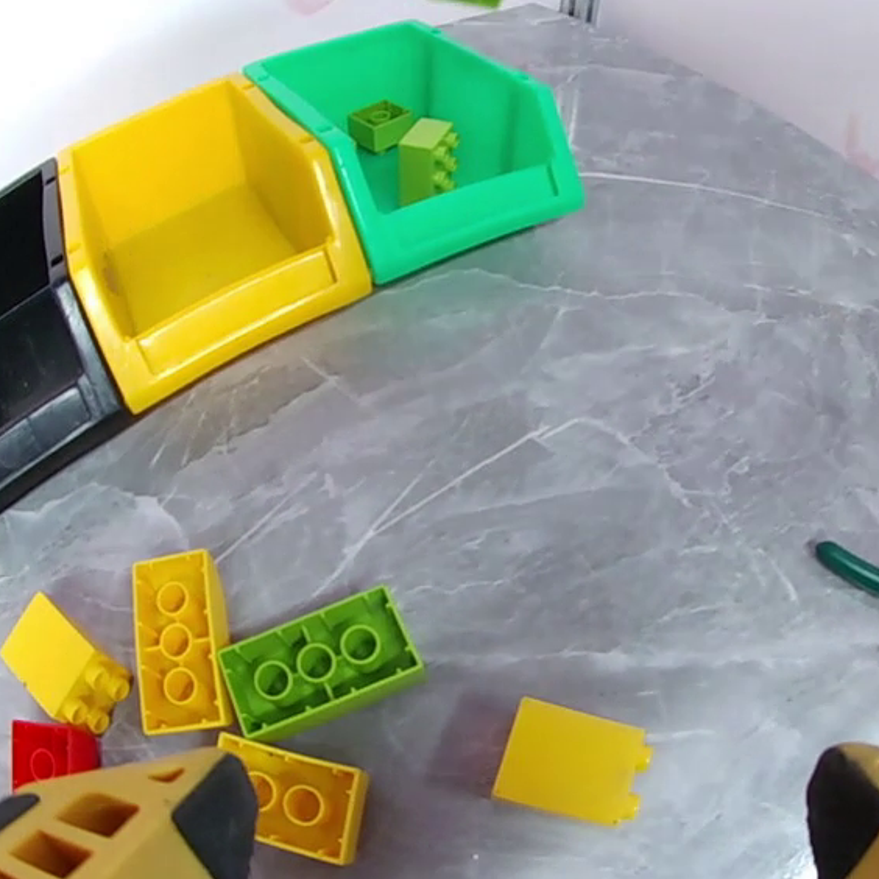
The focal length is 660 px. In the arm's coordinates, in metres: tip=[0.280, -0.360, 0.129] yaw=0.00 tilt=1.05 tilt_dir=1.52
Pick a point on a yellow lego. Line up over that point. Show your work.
Yellow lego: pixel (571, 761)
Spot straight below the gripper: (511, 819)
Offset right in the picture ≈ 0.016 m
Offset up in the picture ≈ 0.017 m
Picture right, in the arm's axes = (cos(yaw), sin(yaw)) = (cos(0.00), sin(0.00)) = (1.000, 0.000)
Picture up, in the arm's axes = (-sin(yaw), cos(yaw)) = (0.000, 1.000)
Move = offset right * picture right + offset up * picture up = 0.016 * (1.000, 0.000) + 0.017 * (0.000, 1.000) = (0.016, 0.017) m
New position = tip + move = (0.280, -0.360) + (0.016, 0.017) = (0.296, -0.343) m
Distance to move = sqrt(0.016^2 + 0.017^2) = 0.023 m
Lined up before moving (within 0.02 m)? 0.023 >= 0.02, so no
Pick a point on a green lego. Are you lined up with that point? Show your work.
Green lego: pixel (321, 664)
Spot straight below the gripper: (511, 819)
Offset right in the picture ≈ -0.064 m
Offset up in the picture ≈ 0.048 m
Picture right, in the arm's axes = (cos(yaw), sin(yaw)) = (cos(0.00), sin(0.00)) = (1.000, 0.000)
Picture up, in the arm's axes = (-sin(yaw), cos(yaw)) = (0.000, 1.000)
Move = offset right * picture right + offset up * picture up = -0.064 * (1.000, 0.000) + 0.048 * (0.000, 1.000) = (-0.064, 0.048) m
New position = tip + move = (0.280, -0.360) + (-0.064, 0.048) = (0.216, -0.312) m
Distance to move = sqrt((-0.064)^2 + 0.048^2) = 0.080 m
Lined up (within 0.02 m)? 0.080 >= 0.02, so no
